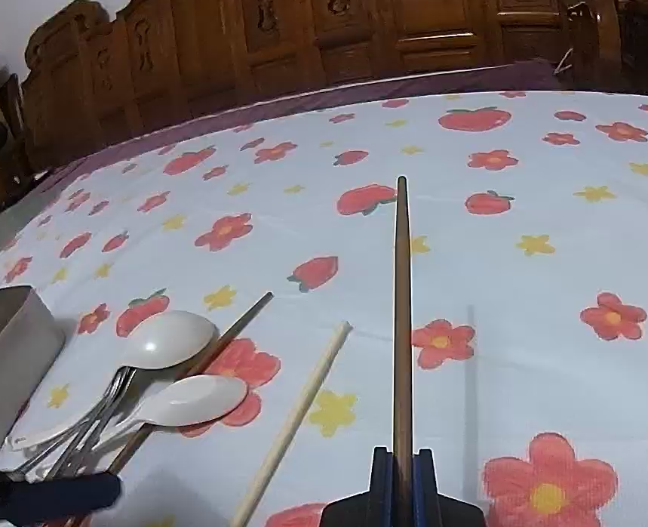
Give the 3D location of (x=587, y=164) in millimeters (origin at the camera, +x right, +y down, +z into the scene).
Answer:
(218, -94, 346)

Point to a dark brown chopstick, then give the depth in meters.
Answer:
(401, 325), 0.142 meters

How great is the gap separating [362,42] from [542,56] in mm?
468

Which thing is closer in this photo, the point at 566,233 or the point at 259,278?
the point at 566,233

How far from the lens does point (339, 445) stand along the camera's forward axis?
0.655ft

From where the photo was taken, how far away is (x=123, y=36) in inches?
56.65

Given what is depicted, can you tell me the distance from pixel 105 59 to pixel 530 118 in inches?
63.42

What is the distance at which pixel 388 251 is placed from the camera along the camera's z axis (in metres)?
0.31

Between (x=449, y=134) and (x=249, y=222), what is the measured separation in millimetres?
220

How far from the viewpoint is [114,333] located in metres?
0.34

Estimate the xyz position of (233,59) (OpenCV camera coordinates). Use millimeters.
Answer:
(-296, -637, 1331)

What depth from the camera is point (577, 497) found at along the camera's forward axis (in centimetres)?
14.3

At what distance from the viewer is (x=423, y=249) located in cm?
30.2

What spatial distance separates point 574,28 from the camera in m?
0.76

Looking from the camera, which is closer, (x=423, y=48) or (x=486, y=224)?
(x=486, y=224)

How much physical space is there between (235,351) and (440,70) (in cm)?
106.8

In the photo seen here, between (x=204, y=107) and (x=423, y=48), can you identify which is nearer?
(x=423, y=48)

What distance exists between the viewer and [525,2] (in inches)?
38.01
